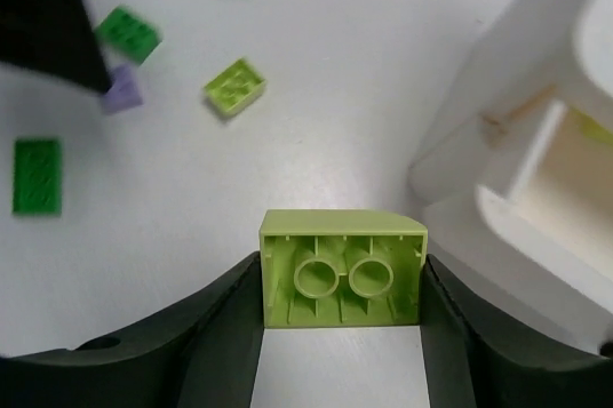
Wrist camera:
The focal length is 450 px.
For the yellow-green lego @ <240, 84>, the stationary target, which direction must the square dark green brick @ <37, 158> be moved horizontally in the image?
Right.
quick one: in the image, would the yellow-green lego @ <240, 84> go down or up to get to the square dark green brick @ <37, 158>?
Down.
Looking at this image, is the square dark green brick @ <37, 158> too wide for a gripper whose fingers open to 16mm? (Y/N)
Y.
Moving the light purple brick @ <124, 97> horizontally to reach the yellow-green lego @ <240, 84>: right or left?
Right.
